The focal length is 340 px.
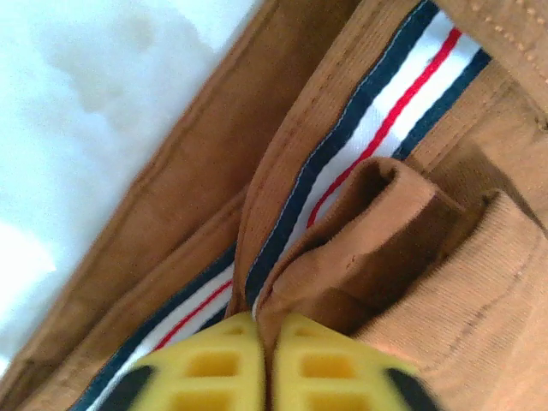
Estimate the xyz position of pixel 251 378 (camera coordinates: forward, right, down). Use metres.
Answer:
(0.061, -0.003, 0.031)

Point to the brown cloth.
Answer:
[385,231]

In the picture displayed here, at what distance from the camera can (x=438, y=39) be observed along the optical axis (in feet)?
0.287

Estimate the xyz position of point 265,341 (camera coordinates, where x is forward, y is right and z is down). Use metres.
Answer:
(0.077, -0.001, 0.030)

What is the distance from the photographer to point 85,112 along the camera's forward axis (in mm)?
81

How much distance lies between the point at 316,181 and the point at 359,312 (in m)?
0.040

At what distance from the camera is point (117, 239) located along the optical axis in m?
0.094

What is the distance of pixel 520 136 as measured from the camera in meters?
0.098

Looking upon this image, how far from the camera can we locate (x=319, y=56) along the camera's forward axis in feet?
0.298

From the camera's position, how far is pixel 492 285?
9.0 cm

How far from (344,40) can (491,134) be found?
0.170 ft

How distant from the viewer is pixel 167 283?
3.93 inches

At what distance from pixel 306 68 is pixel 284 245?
4.9 centimetres

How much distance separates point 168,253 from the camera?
9.8 cm

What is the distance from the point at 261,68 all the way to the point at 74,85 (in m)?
0.046
